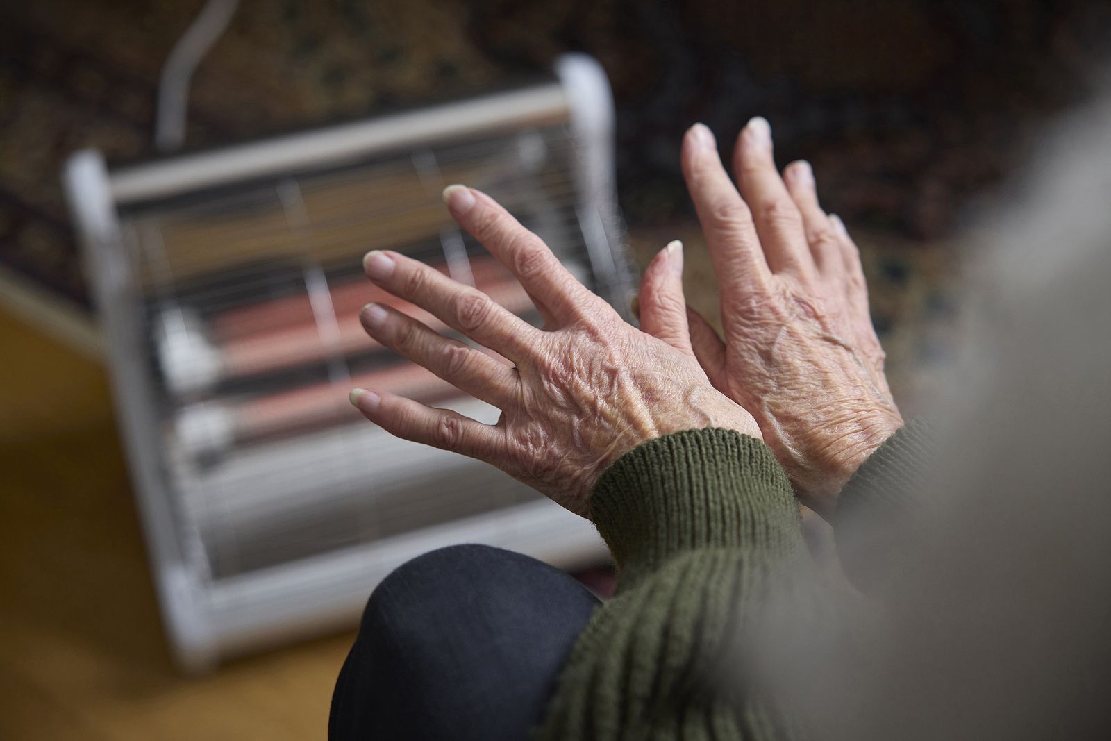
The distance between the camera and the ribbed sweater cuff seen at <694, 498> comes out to 63.0 cm.
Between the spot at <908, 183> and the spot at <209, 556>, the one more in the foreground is the spot at <209, 556>.
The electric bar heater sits 95.5 cm from the camera.
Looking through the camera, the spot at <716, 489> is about 63.1 cm away.
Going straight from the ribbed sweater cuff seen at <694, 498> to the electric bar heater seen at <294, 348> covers 39.9 cm.
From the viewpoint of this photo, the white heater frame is 93.7 cm away.
